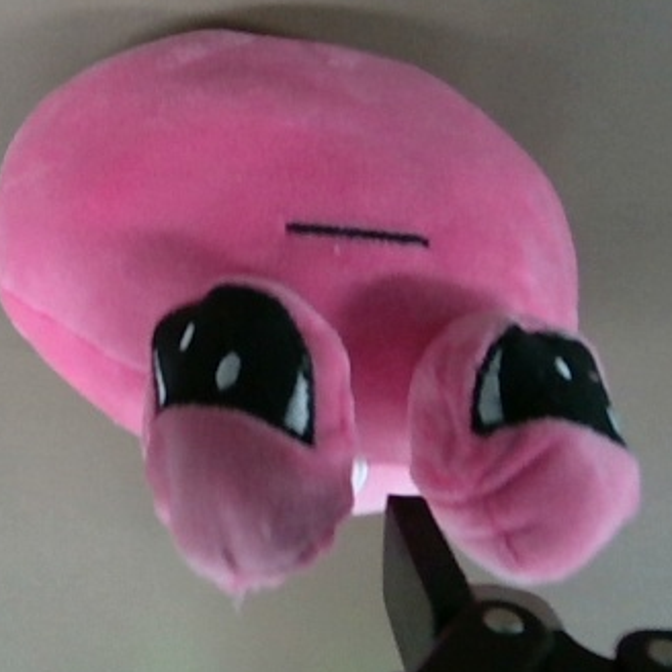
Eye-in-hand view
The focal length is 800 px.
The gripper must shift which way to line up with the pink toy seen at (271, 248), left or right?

I'm going with right.

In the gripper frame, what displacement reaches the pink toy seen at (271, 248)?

Go 0.8 inches right, 2.4 inches up and 1.2 inches forward.

